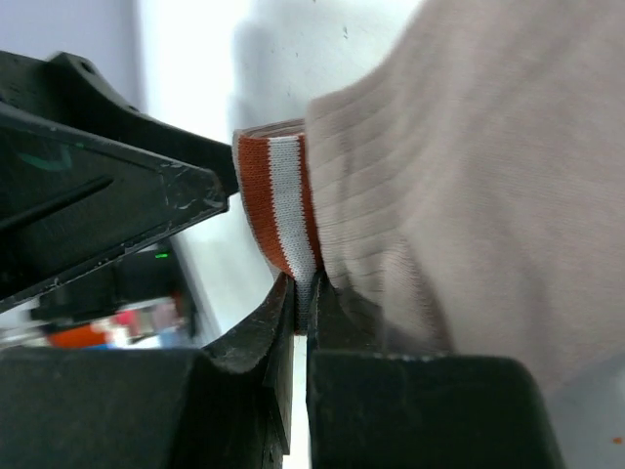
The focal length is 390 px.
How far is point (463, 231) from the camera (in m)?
0.088
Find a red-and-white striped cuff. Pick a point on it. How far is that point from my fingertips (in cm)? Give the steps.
Where the fingertips would meet: at (306, 280), depth: about 14.9 cm
Red-and-white striped cuff: at (268, 151), depth: about 12.7 cm
Ahead = object depth - fingertip depth = 12.7 - 14.9 = -2.2 cm
Right of the fingertips: about -1.2 cm
Down from the fingertips: about -4.5 cm
Distance = sqrt(ahead^2 + right^2 + down^2) = sqrt((-2.2)^2 + (-1.2)^2 + (-4.5)^2) = 5.2 cm
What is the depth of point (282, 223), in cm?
13.1
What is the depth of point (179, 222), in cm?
12.3
